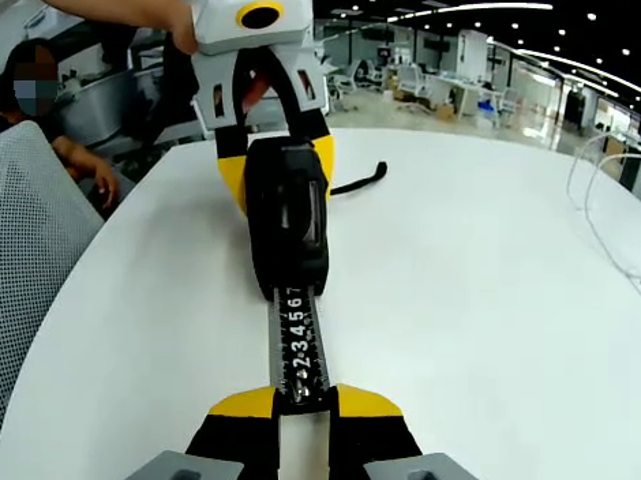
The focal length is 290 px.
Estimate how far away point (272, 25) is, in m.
0.136
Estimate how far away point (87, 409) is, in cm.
10.6
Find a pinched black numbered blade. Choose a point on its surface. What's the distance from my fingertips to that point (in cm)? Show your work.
Where the fingertips would meet: at (315, 374), depth ≈ 12.5 cm
Pinched black numbered blade: at (297, 370), depth ≈ 12.1 cm
Ahead = object depth − fingertip depth = 12.1 − 12.5 = -0.4 cm
Right of the fingertips ≈ -0.8 cm
Down from the fingertips ≈ -0.5 cm
Distance = √(ahead² + right² + down²) = √((-0.4)² + (-0.8)² + (-0.5)²) = 1.0 cm
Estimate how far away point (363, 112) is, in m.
3.587
